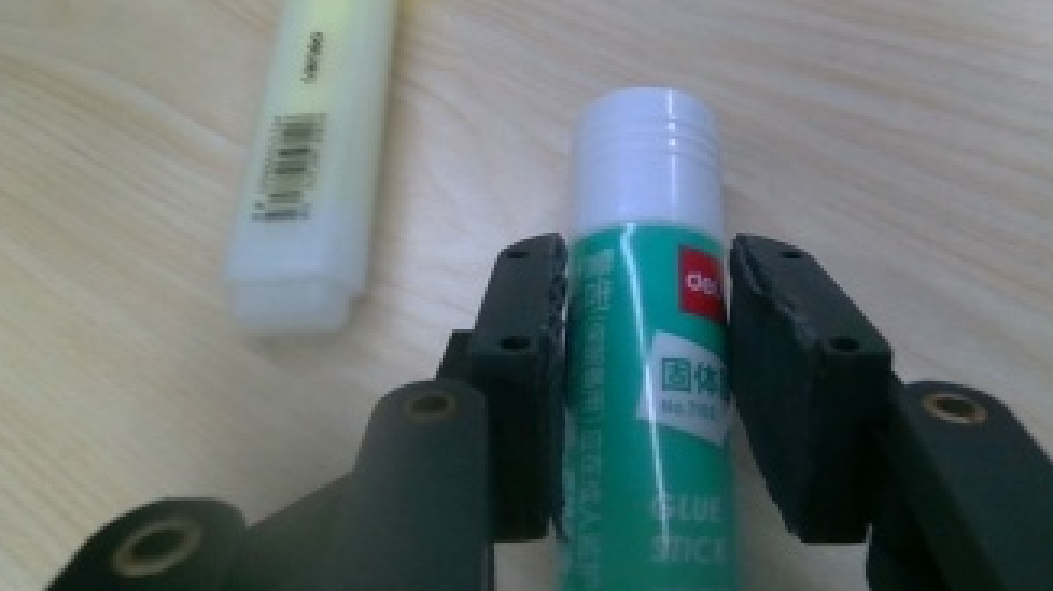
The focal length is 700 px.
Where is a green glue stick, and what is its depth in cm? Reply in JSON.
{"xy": [647, 182], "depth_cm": 9.8}
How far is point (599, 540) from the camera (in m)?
0.078
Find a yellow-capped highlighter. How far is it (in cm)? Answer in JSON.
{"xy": [314, 108], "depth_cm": 13.5}
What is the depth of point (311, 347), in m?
0.131
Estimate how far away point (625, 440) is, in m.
0.082
